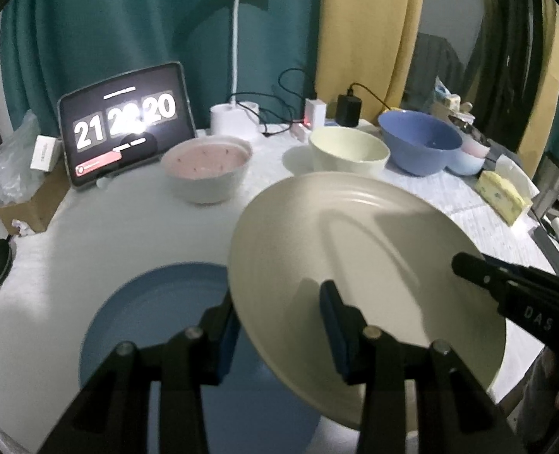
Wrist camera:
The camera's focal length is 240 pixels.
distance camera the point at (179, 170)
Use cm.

30.2

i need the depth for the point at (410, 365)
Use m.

0.063

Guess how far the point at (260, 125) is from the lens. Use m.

0.455

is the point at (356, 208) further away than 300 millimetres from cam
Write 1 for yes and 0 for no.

0

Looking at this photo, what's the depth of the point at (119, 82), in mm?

286

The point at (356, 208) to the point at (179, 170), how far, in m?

0.239

